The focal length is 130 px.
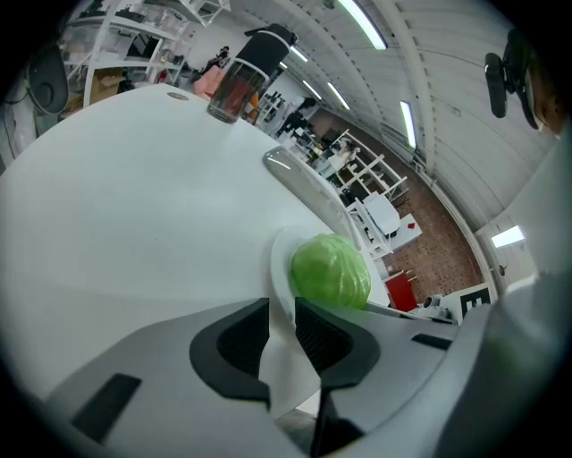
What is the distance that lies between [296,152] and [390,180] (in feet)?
9.11

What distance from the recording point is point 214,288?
3.49 inches

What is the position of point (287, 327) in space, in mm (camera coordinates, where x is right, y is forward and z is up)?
(3, 106, -88)

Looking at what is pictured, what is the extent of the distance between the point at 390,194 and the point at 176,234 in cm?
421.6

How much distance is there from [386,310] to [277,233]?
0.16 meters

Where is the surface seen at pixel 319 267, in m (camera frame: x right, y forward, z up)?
(0.030, 0.112, -0.033)

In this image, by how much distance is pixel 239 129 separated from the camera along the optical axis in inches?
11.36

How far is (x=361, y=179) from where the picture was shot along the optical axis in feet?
11.79

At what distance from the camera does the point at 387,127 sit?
9.088ft

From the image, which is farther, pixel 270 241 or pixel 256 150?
pixel 256 150

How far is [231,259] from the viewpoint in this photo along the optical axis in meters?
0.11

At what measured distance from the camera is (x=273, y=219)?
18.0 cm

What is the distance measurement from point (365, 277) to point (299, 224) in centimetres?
12.8

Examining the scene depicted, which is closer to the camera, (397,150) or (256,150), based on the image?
(256,150)

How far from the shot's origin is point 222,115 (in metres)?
0.24

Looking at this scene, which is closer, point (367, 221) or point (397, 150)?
point (367, 221)

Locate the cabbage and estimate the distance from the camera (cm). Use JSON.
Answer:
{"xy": [331, 272], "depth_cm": 10.9}

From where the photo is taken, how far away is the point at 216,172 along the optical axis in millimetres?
154
